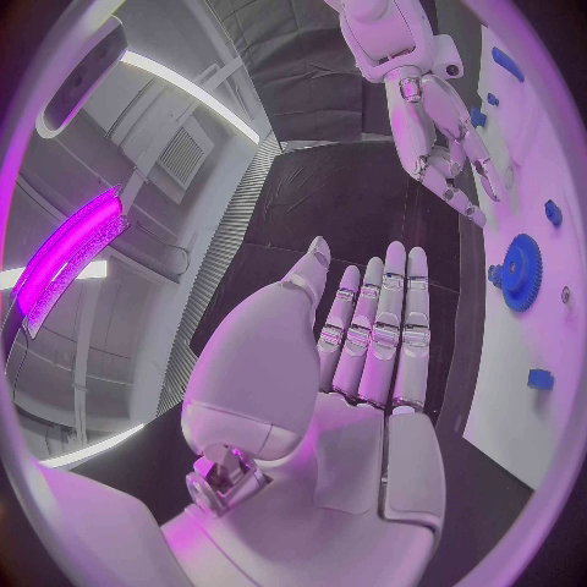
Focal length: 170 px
From this vantage point, how far off is the spot at pixel x=294, y=220?

Roughly 3.4 ft.

Now find how far the spot at pixel x=401, y=206 is from the spot at pixel x=163, y=399.

Roughly 8.0 ft.

How far does the spot at pixel x=265, y=154 lie from the point of view of this shot?

Roughly 5.2 ft.

how far away is the spot at pixel x=163, y=399 from the camera in this shot

Roughly 4.3 ft.

Say the depth of the spot at pixel x=295, y=239.

Roughly 3.3 ft.

please estimate depth for the spot at pixel x=190, y=356

Roughly 4.1 ft.

which one is more distant the spot at pixel x=294, y=153 or the spot at pixel x=401, y=206

The spot at pixel x=294, y=153.

